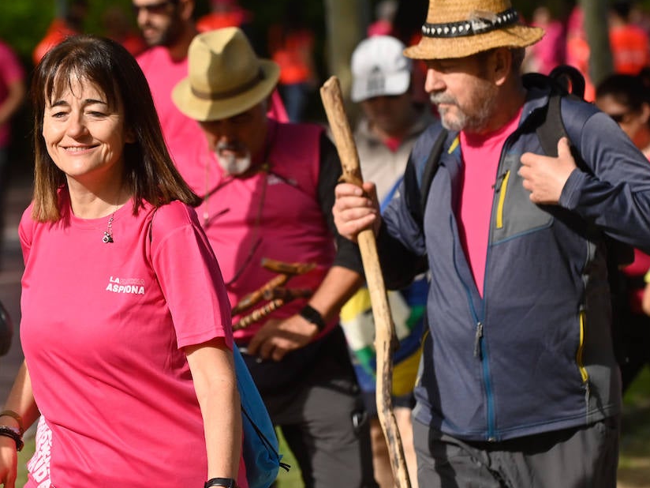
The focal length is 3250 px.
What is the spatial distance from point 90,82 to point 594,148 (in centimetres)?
152

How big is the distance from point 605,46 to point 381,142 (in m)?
11.8

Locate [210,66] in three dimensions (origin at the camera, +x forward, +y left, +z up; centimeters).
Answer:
(1059, 37, 58)

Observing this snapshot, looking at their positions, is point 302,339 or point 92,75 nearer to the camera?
point 92,75

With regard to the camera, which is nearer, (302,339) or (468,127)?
(468,127)

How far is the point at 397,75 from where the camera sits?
504 inches

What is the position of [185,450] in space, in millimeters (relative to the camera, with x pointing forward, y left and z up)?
(7011, 300, -444)

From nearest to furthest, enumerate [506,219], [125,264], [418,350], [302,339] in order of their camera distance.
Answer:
1. [125,264]
2. [506,219]
3. [302,339]
4. [418,350]

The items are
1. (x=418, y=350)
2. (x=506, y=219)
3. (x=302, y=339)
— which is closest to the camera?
(x=506, y=219)

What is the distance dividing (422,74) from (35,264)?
327 inches

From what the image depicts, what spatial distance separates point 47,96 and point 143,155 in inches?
11.1

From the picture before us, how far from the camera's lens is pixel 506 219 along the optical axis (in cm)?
830

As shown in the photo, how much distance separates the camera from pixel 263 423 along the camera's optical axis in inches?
293

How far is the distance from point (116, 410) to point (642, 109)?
6742 millimetres

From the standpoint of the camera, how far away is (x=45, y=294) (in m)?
7.22

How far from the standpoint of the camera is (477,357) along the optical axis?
835 centimetres

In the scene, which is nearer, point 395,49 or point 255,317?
point 255,317

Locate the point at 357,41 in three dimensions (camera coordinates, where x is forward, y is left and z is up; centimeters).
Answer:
(2369, -24, 147)

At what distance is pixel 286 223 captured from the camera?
10562 millimetres

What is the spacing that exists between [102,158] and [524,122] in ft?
5.17

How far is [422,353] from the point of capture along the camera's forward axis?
29.6ft

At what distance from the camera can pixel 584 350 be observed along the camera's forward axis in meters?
8.32

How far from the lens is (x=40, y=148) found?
25.0 ft
